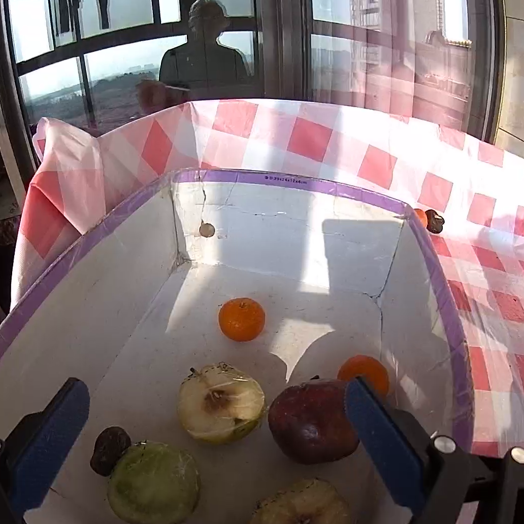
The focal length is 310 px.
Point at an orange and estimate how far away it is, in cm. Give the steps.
Position in the image: (240, 317)
Opposite edges: (218, 319), (264, 319)
Size in pixels = 264 - 218 = 46 px
Actual size: about 4.1 cm
Distance from the camera = focal length * actual size / size in pixels = 310 * 4.1 / 46 = 27.6 cm
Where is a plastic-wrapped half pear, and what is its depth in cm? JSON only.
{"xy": [221, 404], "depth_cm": 21.1}
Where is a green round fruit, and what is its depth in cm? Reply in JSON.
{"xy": [153, 487], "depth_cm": 15.6}
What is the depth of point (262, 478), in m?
0.196
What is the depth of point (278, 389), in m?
0.251
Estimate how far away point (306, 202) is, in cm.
28.7
